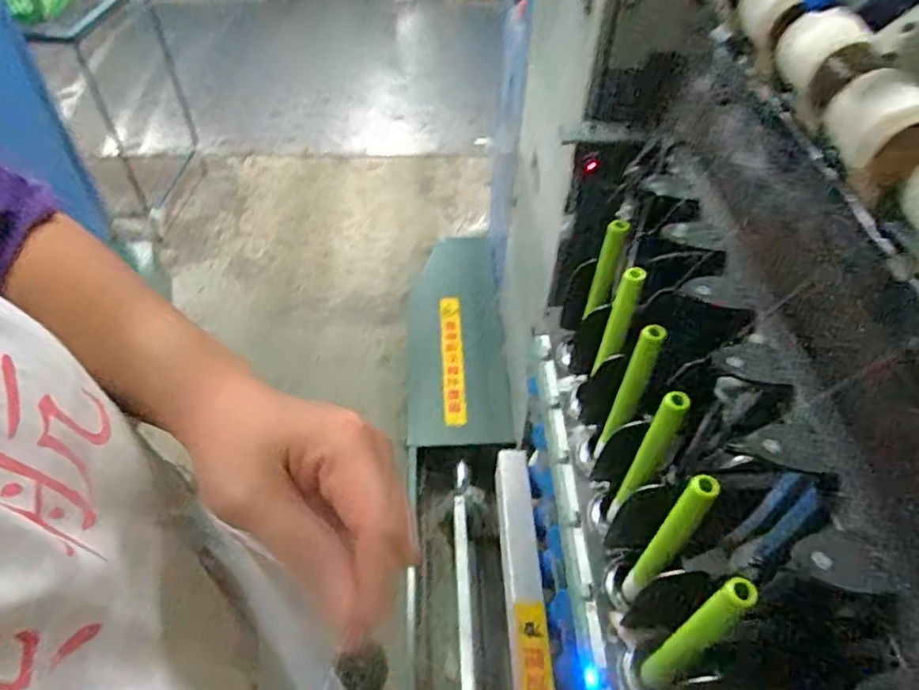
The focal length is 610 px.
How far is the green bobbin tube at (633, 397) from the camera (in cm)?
56.3
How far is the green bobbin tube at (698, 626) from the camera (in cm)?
43.5
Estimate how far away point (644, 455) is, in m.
0.51
